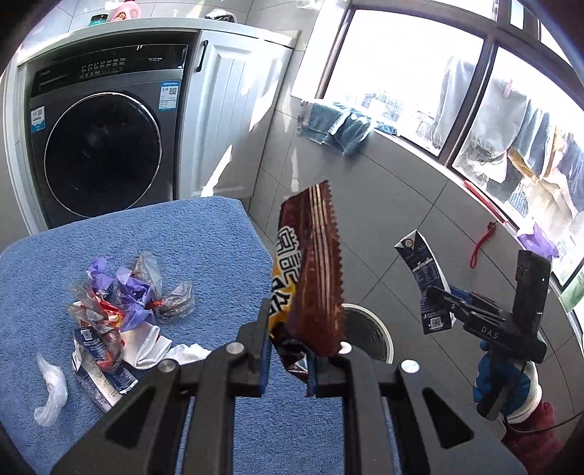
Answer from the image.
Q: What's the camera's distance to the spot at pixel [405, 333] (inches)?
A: Depth: 25.3 in.
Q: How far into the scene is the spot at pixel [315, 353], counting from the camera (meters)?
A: About 0.069 m.
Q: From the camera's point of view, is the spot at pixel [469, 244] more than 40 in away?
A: no
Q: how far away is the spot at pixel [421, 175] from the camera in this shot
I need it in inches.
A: I'd estimate 19.6 in.
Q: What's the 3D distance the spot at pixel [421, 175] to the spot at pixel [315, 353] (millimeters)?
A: Roughly 591 mm in a straight line.
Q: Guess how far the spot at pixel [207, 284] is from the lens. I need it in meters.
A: It's roughly 0.309 m from the lens.
